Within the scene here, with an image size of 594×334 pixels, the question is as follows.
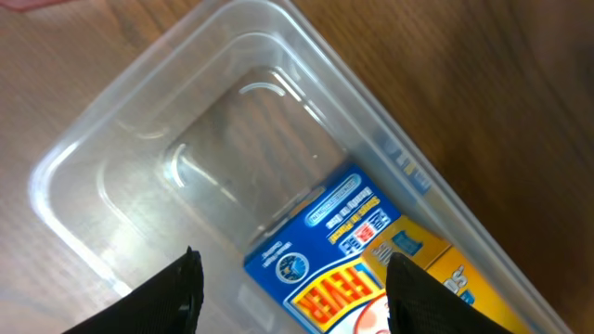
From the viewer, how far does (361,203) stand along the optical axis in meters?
0.197

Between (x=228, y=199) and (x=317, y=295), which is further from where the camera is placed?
(x=228, y=199)

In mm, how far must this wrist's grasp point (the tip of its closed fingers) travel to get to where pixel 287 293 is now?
114

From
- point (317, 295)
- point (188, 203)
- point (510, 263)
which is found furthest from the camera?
point (510, 263)

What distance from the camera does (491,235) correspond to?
24.0 cm

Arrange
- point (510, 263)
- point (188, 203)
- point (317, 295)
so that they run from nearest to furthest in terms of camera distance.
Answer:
1. point (317, 295)
2. point (188, 203)
3. point (510, 263)

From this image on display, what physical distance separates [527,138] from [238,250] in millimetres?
240

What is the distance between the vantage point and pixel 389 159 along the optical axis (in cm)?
22.6

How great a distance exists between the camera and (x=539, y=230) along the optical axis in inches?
9.57

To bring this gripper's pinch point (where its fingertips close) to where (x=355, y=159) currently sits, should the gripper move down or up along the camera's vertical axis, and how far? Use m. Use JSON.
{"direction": "up", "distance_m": 0.040}

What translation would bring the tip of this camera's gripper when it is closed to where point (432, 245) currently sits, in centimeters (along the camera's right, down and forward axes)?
(7.6, 0.9, 7.0)

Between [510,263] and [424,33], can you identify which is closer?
[424,33]

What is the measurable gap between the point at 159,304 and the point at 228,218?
0.161 metres

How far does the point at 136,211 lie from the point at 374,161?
7.07 inches

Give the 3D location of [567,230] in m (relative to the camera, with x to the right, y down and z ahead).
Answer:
(0.224, 0.053, 0.245)

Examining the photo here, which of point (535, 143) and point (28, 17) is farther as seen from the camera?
point (535, 143)

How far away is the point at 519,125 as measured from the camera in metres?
0.230

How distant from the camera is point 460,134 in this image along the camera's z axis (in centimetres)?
22.8

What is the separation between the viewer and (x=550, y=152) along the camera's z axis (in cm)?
23.5

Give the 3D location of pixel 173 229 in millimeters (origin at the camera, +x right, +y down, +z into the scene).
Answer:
(-90, 48, 224)

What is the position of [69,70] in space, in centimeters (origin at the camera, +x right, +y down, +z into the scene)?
(-15.5, -6.5, 20.5)

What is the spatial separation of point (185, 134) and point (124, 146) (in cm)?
4.4

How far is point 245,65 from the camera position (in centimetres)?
21.2

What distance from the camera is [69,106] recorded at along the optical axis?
0.208 m

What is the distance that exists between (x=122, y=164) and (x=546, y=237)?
33.6 centimetres

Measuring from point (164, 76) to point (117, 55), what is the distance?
34 mm

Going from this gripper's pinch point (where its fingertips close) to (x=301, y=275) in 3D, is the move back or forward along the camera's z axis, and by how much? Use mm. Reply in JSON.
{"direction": "forward", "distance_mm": 102}
